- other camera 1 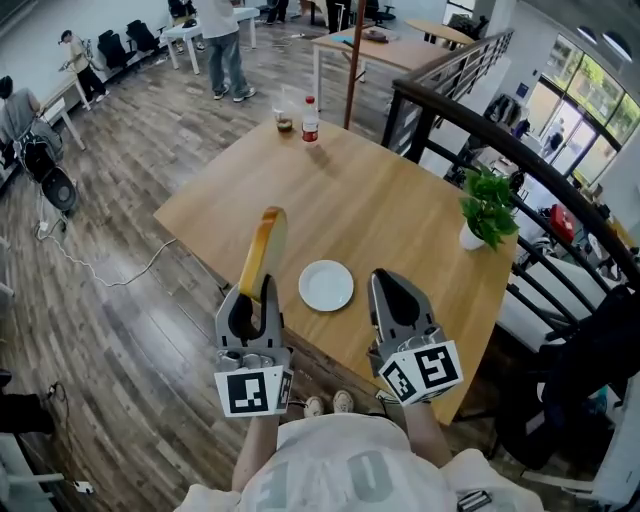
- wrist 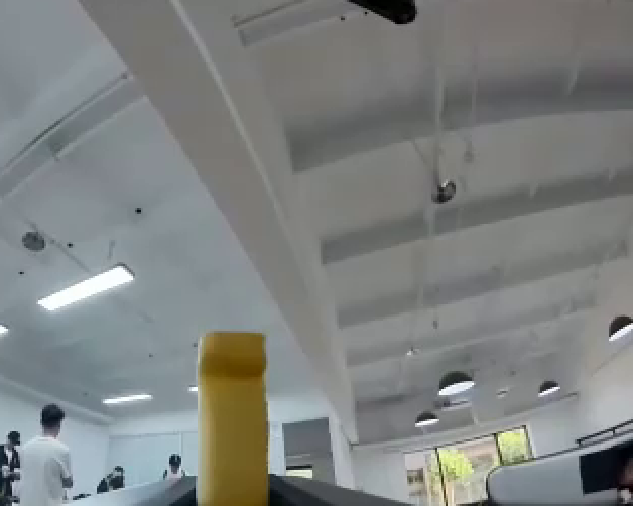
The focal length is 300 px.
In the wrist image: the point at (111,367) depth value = 15.9ft
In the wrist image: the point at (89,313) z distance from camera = 11.9ft
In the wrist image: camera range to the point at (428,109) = 9.4ft
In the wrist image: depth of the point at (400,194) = 11.7ft
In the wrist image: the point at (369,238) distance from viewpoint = 13.0ft
